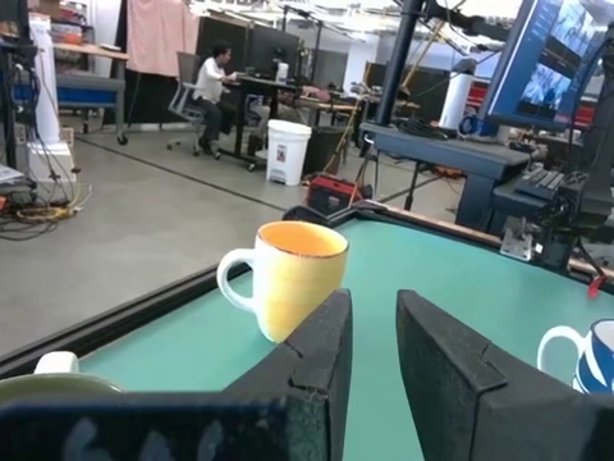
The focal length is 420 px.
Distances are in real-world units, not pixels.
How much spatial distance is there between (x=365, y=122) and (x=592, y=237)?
81.8 centimetres

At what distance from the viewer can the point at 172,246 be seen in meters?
2.769

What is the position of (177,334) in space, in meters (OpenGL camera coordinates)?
(-0.123, -0.099, -0.403)

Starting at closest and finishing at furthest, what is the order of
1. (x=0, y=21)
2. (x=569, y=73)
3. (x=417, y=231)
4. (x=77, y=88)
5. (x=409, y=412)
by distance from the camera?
1. (x=409, y=412)
2. (x=417, y=231)
3. (x=569, y=73)
4. (x=0, y=21)
5. (x=77, y=88)

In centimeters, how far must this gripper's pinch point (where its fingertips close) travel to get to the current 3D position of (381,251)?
56.9

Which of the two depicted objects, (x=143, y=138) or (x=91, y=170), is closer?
(x=91, y=170)

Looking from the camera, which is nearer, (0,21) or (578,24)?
(578,24)

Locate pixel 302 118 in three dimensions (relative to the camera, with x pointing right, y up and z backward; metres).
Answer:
(-0.047, 1.448, -5.401)

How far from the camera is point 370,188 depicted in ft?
11.339

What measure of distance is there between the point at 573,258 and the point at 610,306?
144 millimetres

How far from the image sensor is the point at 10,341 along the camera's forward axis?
1.712 metres

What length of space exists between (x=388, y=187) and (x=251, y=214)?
1.356m

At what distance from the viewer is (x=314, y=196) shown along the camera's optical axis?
136.12 inches

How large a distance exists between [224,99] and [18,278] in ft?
11.386

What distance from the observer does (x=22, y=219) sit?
283.1cm

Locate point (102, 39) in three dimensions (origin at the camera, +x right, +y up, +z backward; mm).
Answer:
(-2168, 2042, -4581)

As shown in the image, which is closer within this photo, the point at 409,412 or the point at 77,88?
the point at 409,412

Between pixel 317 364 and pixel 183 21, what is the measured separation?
217.66 inches

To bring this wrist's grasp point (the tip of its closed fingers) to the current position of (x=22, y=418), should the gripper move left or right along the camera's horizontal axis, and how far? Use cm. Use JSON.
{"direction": "left", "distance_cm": 4.3}

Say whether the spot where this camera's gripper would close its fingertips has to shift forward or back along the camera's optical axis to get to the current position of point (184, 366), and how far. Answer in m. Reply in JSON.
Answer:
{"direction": "forward", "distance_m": 0.253}

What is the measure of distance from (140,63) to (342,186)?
2.941 m

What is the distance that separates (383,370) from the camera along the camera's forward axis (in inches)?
15.19

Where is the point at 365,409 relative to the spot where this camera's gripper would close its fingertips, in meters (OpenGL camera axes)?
(0.030, -0.127, -0.229)

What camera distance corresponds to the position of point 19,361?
0.326 meters

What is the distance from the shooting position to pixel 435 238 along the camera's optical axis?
764mm

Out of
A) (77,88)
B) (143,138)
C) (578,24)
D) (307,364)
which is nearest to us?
(307,364)

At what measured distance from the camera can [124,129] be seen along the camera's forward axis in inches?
219.32
